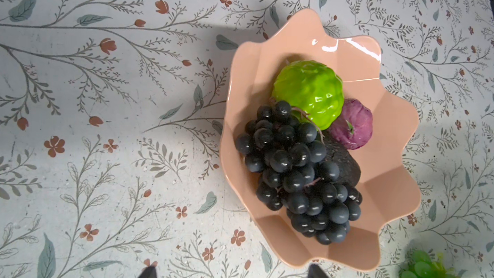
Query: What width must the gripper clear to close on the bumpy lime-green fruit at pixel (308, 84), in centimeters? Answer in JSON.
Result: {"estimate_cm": 5}
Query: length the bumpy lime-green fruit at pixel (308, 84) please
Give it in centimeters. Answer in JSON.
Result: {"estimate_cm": 7}
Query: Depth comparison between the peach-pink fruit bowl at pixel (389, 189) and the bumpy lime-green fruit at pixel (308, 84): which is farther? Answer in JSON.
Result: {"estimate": "peach-pink fruit bowl"}
